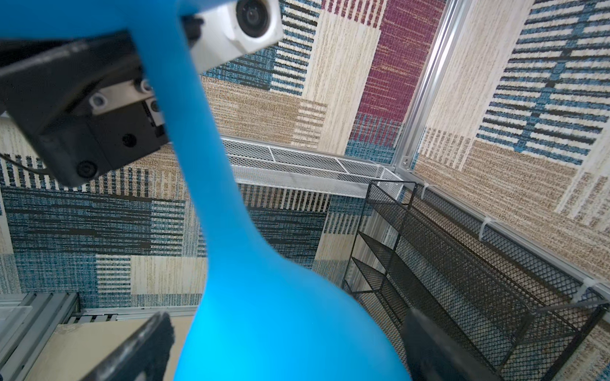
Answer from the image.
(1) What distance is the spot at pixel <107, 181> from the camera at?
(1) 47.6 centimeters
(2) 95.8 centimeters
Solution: (1) 47.6 centimeters
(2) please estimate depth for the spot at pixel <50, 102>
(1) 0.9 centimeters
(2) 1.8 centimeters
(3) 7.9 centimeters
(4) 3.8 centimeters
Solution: (3) 7.9 centimeters
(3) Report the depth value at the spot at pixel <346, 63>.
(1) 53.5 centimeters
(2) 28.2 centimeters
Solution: (1) 53.5 centimeters
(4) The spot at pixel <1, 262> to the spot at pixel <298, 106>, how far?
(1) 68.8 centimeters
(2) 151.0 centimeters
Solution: (1) 68.8 centimeters
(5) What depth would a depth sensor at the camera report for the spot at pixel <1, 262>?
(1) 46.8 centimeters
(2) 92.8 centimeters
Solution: (1) 46.8 centimeters
